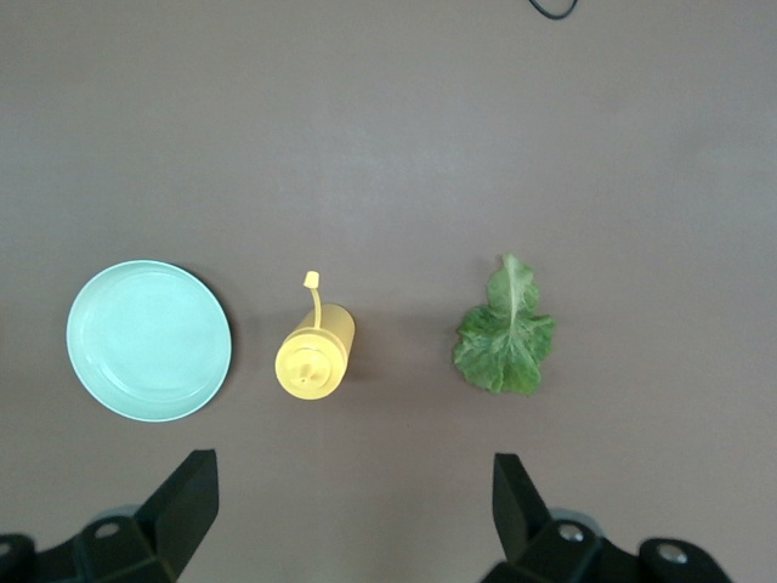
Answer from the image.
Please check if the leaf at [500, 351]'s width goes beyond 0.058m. Yes
